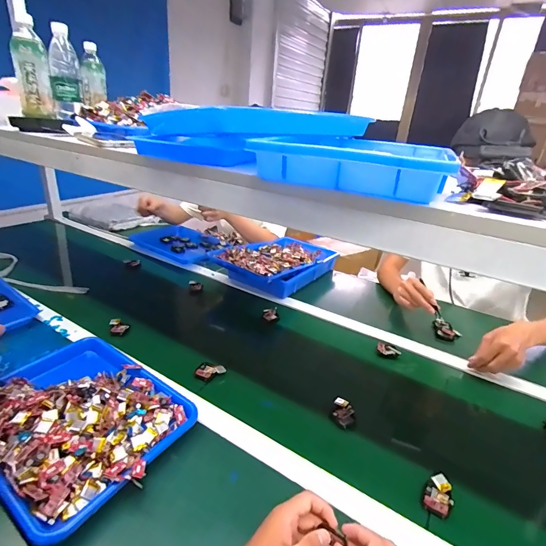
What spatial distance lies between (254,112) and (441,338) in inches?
28.47

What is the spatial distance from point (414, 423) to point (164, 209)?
119.6cm

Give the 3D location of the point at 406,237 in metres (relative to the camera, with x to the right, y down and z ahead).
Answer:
(0.149, -0.041, 0.381)

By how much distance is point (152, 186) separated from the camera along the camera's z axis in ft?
1.661

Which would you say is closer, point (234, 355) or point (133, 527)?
point (133, 527)

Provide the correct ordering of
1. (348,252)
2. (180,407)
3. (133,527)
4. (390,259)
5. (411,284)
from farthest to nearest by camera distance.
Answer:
(348,252), (390,259), (411,284), (180,407), (133,527)

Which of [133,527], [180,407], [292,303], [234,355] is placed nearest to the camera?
[133,527]

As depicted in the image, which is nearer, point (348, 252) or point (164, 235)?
point (164, 235)

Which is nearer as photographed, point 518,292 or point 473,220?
point 473,220

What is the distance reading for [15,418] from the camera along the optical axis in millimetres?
495

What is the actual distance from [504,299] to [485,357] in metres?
0.362

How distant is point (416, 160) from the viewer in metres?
0.313

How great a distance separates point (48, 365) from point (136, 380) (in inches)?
7.33

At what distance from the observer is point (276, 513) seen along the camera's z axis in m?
0.394

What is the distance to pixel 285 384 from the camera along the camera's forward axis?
1289 millimetres

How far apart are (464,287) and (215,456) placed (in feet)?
2.759

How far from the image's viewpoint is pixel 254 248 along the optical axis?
1153mm

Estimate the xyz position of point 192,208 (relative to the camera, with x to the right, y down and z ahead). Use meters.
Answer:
(-0.328, -0.268, 1.382)

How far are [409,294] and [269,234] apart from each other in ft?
1.821

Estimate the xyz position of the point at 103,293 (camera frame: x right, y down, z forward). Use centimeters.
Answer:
(-54.0, 6.4, 108.2)

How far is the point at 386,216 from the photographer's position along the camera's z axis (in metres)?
0.381

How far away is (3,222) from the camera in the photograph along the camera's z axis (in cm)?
176.1

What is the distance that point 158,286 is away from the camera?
946 mm
